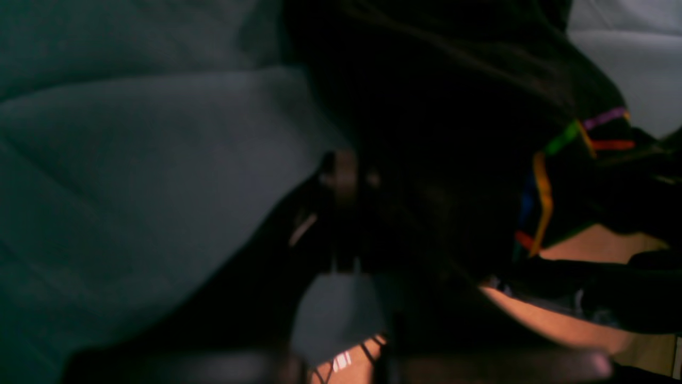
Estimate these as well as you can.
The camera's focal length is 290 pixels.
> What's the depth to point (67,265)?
0.132 m, roughly.
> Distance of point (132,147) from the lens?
Maybe 0.142 m.
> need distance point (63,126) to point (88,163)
Close to 0.020 m.
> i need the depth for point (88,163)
0.136 m from the camera.
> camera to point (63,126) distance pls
I'd say 0.133 m.
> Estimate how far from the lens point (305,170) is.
The camera is 0.169 m from point (305,170).
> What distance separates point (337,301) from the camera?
Around 0.172 m.
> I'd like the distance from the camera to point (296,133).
Maybe 0.168 m.
